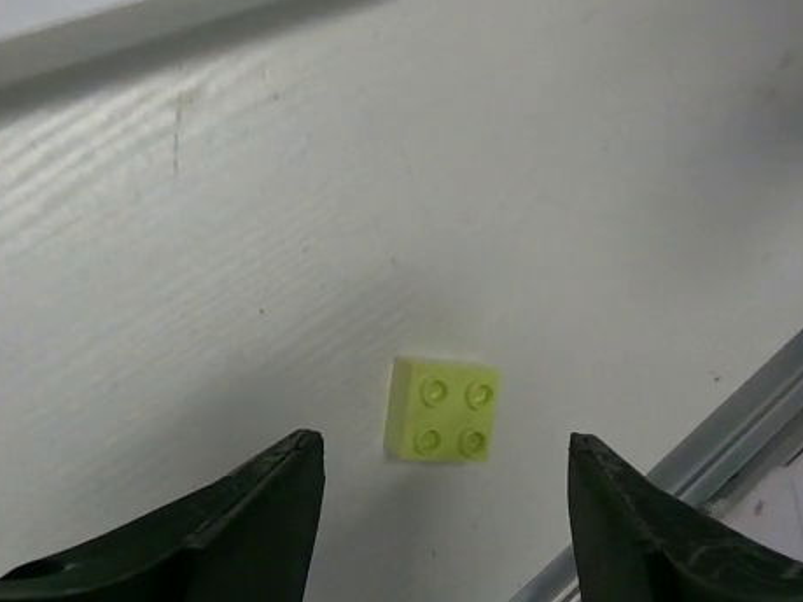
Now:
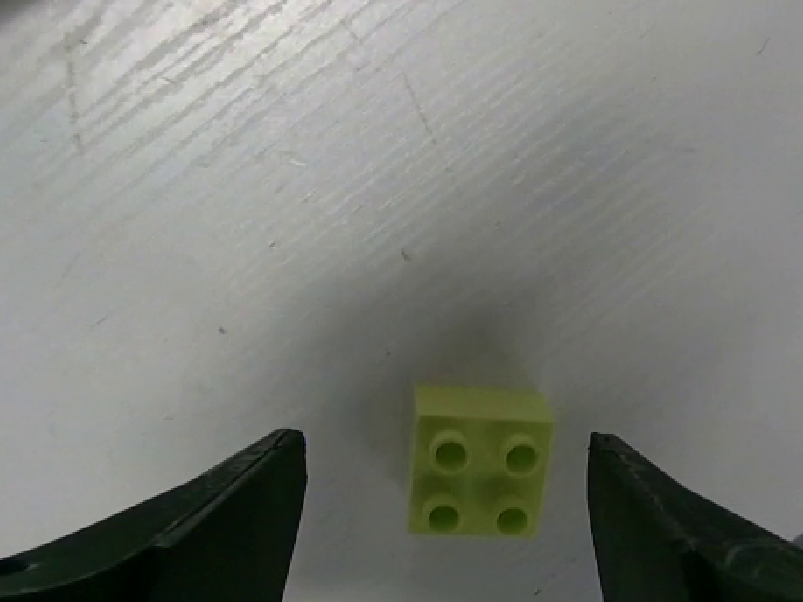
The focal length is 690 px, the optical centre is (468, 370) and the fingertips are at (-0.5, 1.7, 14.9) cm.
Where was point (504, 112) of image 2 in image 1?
[459, 170]
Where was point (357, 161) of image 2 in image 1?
[366, 194]
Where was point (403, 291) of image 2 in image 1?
[391, 286]
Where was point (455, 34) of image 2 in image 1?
[434, 117]
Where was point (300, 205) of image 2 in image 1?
[326, 222]
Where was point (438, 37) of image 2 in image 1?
[422, 118]
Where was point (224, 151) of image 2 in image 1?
[278, 180]
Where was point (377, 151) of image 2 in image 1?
[379, 188]
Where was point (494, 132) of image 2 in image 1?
[453, 182]
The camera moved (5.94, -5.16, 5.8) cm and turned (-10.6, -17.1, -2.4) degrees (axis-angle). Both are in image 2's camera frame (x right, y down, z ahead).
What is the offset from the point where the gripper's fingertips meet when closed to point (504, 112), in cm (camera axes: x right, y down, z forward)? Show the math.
Match in image 1: (459, 170)
Lens distortion: small
With the camera's turn undone = (459, 170) rotated by (10.6, 17.1, 2.4) degrees = (691, 12)
Shift in x = 691 - 504 = 187 px
Pixels from centre = 691 - 468 = 223 px
Depth = (focal length * move right - pixels from centre * move ahead) / shift = (690 * 5.94 - 223 * 5.8) / 187 = (4098.6 - 1293.4) / 187 = 2805.2 / 187 = 15.0 cm
Right of the camera = (x - centre x) * depth / focal length = (504 - 468) * 15.0 / 690 = 0.8 cm
Down from the camera = (y - centre y) * depth / focal length = (112 - 370) * 15.0 / 690 = -5.6 cm
Offset = (right, down, depth) - fingertips = (0.8, -5.6, 15.0) - (-0.5, 1.7, 14.9) = (1.3, -7.3, 0.1) cm
Between the fingers? no
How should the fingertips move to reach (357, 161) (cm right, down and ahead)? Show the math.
Match in image 1: (366, 194)
Lens distortion: small
With the camera's turn undone = (366, 194) rotated by (10.6, 17.1, 2.4) degrees = (585, 48)
Shift in x = 585 - 357 = 228 px
Pixels from centre = 585 - 468 = 117 px
Depth = (focal length * move right - pixels from centre * move ahead) / shift = (690 * 5.94 - 117 * 5.8) / 228 = (4098.6 - 678.6) / 228 = 3420 / 228 = 15.0 cm
Right of the camera = (x - centre x) * depth / focal length = (357 - 468) * 15.0 / 690 = -2.4 cm
Down from the camera = (y - centre y) * depth / focal length = (161 - 370) * 15.0 / 690 = -4.5 cm
Offset = (right, down, depth) - fingertips = (-2.4, -4.5, 15.0) - (-0.5, 1.7, 14.9) = (-1.9, -6.2, 0.1) cm
Between the fingers? no
